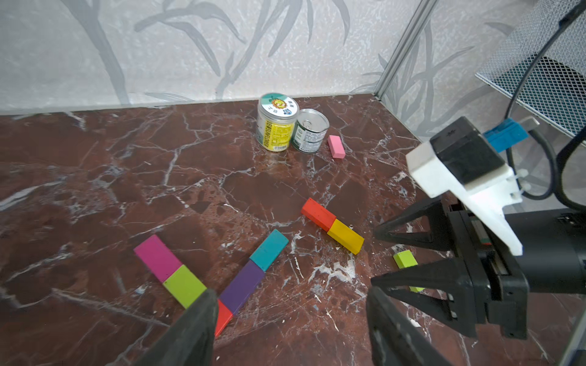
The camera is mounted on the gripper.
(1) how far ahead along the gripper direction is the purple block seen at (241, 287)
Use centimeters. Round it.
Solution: ~12 cm
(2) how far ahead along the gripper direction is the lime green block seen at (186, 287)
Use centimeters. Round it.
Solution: ~11 cm
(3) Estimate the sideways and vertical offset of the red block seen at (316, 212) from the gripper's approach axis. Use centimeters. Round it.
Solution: right: 5 cm, down: 13 cm
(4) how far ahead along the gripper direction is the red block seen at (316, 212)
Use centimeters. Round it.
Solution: ~25 cm
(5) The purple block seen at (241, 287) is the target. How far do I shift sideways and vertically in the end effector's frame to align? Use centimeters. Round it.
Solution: left: 7 cm, down: 15 cm
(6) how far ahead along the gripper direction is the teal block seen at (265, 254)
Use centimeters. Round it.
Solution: ~16 cm
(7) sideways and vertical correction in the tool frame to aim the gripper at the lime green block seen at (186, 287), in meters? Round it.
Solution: left: 0.13 m, down: 0.14 m
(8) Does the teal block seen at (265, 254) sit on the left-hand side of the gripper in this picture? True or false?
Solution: true
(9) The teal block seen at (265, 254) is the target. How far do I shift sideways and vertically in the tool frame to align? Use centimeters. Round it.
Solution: left: 4 cm, down: 14 cm
